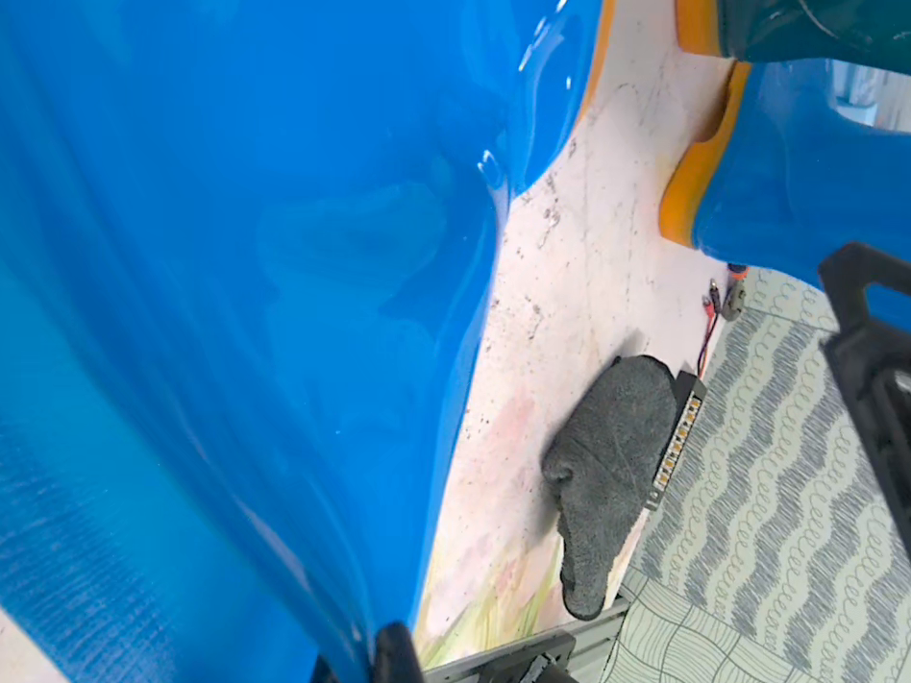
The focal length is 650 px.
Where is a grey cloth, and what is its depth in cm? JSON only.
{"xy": [605, 451], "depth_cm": 48.2}
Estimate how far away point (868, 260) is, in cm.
21.6
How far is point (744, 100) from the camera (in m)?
0.515
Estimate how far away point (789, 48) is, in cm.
40.8
